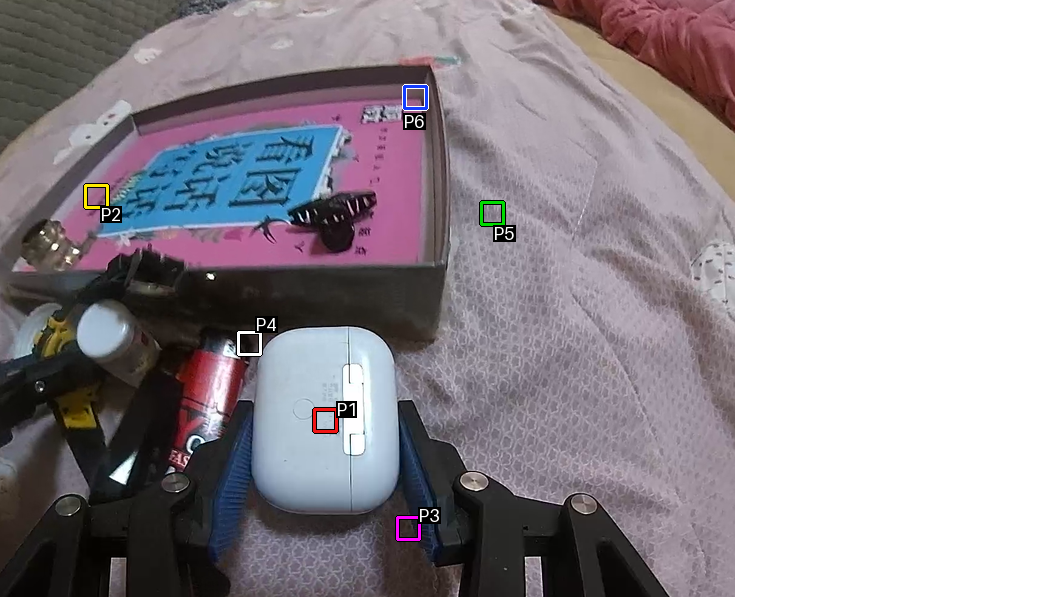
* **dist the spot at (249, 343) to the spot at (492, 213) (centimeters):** 13.0
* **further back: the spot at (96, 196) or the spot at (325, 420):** spot at (96, 196)
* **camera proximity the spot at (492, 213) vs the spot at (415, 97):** spot at (492, 213)
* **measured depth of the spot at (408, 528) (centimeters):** 10.7
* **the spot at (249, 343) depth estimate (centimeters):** 15.3
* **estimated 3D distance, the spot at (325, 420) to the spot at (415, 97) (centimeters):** 26.8
